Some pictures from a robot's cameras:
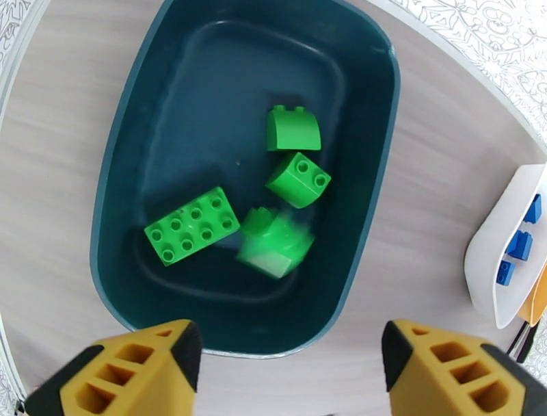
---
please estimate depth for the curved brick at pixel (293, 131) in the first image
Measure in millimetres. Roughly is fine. 189
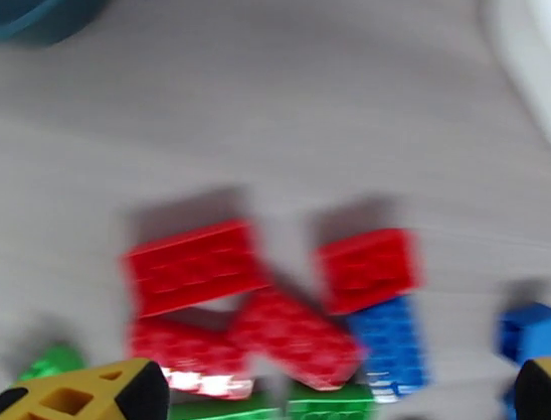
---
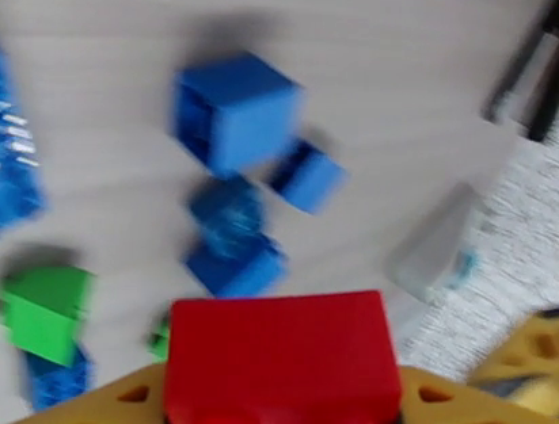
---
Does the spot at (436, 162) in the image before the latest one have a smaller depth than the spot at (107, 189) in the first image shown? No
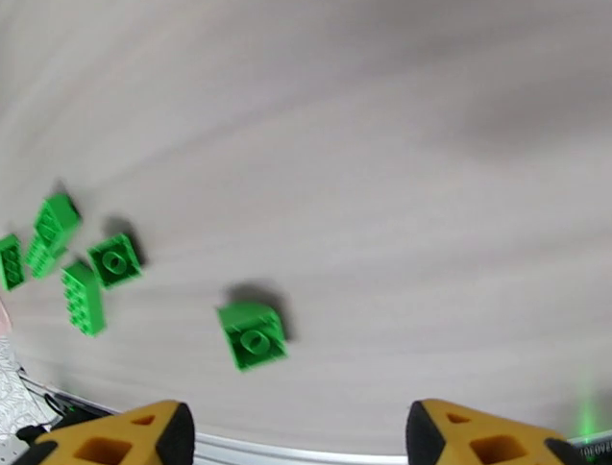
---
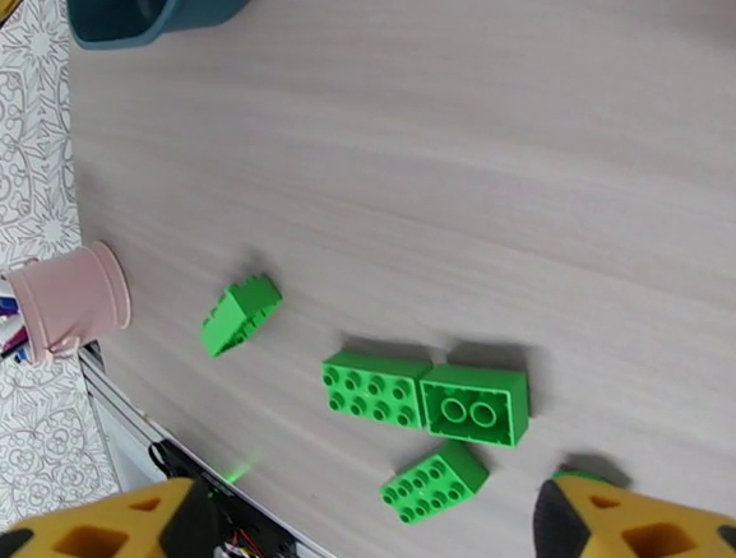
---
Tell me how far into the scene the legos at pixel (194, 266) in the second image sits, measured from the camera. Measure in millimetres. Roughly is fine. 194
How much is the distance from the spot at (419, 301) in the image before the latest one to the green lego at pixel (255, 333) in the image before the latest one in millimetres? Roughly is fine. 95
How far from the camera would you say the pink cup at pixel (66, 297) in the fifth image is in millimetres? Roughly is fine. 429
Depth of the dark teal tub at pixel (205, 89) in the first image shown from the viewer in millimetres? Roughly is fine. 193
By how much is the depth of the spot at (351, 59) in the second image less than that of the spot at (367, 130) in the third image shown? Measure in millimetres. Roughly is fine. 135
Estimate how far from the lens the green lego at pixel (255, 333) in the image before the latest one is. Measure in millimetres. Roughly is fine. 228
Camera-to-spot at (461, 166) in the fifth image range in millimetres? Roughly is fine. 233
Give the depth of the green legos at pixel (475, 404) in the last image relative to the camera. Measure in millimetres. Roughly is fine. 243
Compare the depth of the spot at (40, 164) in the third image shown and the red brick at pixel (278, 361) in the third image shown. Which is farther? spot at (40, 164) in the third image shown
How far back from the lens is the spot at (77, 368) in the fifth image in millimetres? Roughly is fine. 660
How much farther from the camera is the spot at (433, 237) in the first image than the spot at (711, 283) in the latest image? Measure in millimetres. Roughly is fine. 102
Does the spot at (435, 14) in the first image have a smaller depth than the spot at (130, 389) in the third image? No
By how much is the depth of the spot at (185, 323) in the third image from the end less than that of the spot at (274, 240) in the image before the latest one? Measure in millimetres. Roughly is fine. 137
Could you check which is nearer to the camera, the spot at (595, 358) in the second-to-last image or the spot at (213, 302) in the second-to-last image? spot at (595, 358) in the second-to-last image
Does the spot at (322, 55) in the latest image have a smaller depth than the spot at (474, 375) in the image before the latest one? No
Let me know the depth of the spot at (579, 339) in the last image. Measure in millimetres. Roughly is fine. 224
